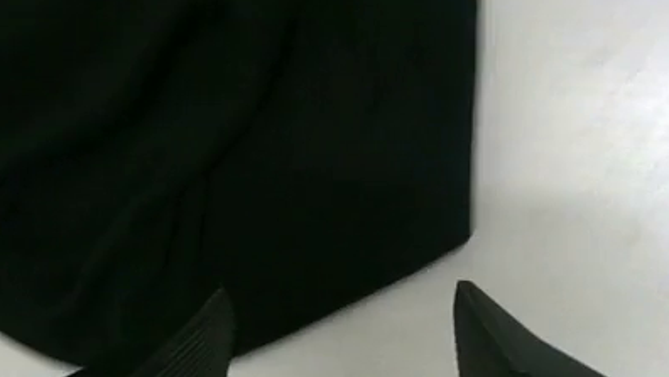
Query: how far do the fingers have to go forward to get to the clothes at column 125, row 56
Give it in cm. Don't use digits.
Result: fourteen centimetres
Query: By how much, and which way, is the clothes at column 125, row 56 off to the side of the gripper, in cm? Don't use digits.
Result: left: nine centimetres
